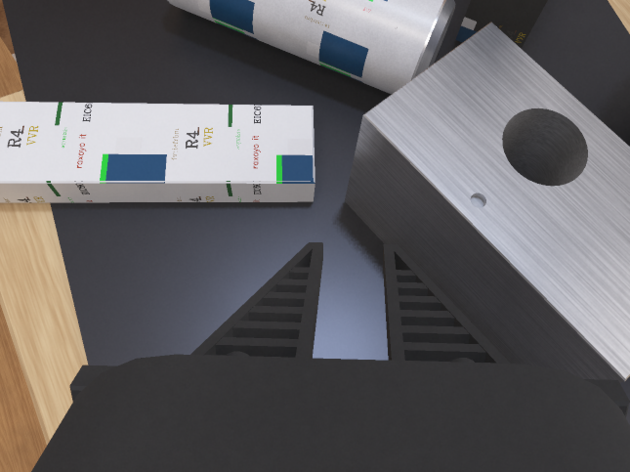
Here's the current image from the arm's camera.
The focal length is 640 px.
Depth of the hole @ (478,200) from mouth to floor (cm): 0.3 centimetres
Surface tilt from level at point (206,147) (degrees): 0°
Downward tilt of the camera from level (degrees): 69°
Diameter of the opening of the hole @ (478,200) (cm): 0.6 centimetres
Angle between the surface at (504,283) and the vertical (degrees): 0°
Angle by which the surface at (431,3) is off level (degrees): 4°
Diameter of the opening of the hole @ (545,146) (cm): 3.2 centimetres
